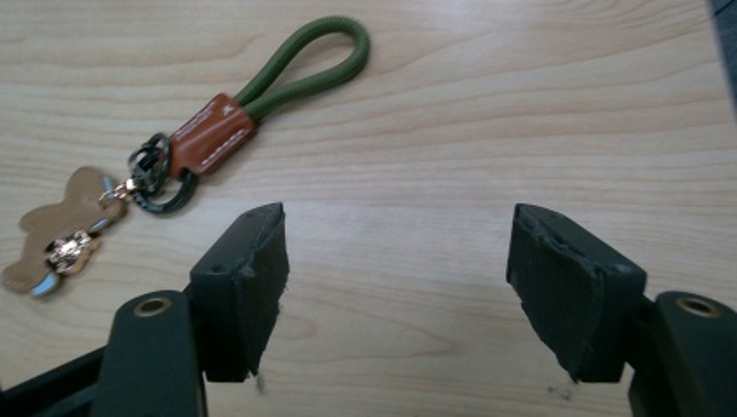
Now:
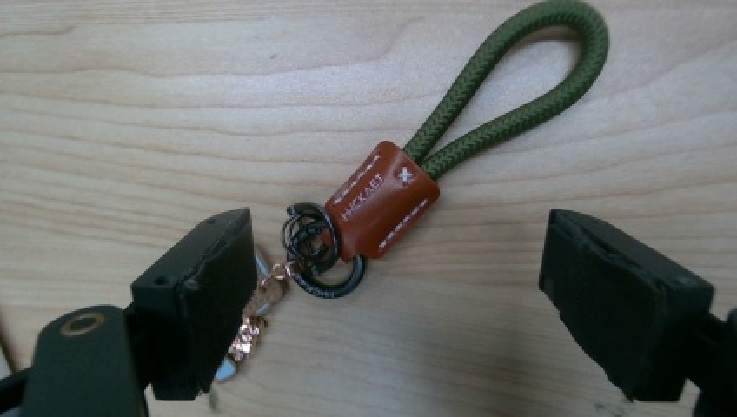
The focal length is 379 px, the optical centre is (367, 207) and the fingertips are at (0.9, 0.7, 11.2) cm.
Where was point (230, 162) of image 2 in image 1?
[110, 120]
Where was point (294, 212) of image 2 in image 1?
[145, 144]
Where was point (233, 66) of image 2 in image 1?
[132, 61]
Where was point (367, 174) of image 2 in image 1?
[204, 114]
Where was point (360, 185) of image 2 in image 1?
[197, 120]
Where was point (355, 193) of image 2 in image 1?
[191, 126]
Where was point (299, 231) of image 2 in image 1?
[145, 156]
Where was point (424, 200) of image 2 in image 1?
[240, 130]
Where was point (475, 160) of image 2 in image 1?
[286, 114]
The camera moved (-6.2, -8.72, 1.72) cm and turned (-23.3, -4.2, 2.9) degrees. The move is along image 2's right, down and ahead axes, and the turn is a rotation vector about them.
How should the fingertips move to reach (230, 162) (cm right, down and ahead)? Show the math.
In image 1: (110, 120)
Lens distortion: small
Without the rotation = (110, 120) rotated by (23.3, 4.2, -2.9) degrees = (96, -44)
Shift in y = -44 - 162 = -206 px
Pixels from centre = -44 - 207 = -251 px
Depth = (focal length * move down - pixels from centre * move ahead) / shift = (379 * (-8.72) - (-251) * 1.72) / (-206) = (-3304.88 - (-431.72)) / (-206) = -2873.16 / (-206) = 13.9 cm
Right of the camera = (x - centre x) * depth / focal length = (230 - 367) * 13.9 / 379 = -5.0 cm
Down from the camera = (y - centre y) * depth / focal length = (162 - 207) * 13.9 / 379 = -1.7 cm
Offset = (right, down, depth) - fingertips = (-5.0, -1.7, 13.9) - (0.9, 0.7, 11.2) = (-5.9, -2.4, 2.7) cm
Between the fingers? no
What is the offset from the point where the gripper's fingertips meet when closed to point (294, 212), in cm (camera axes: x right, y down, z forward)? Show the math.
In image 1: (145, 144)
Lens distortion: small
Without the rotation = (145, 144) rotated by (23.3, 4.2, -2.9) degrees = (142, -16)
Shift in y = -16 - 212 = -228 px
Pixels from centre = -16 - 207 = -223 px
Depth = (focal length * move down - pixels from centre * move ahead) / shift = (379 * (-8.72) - (-223) * 1.72) / (-228) = (-3304.88 - (-383.56)) / (-228) = -2921.32 / (-228) = 12.8 cm
Right of the camera = (x - centre x) * depth / focal length = (294 - 367) * 12.8 / 379 = -2.5 cm
Down from the camera = (y - centre y) * depth / focal length = (212 - 207) * 12.8 / 379 = 0.2 cm
Offset = (right, down, depth) - fingertips = (-2.5, 0.2, 12.8) - (0.9, 0.7, 11.2) = (-3.4, -0.5, 1.6) cm
Between the fingers? no
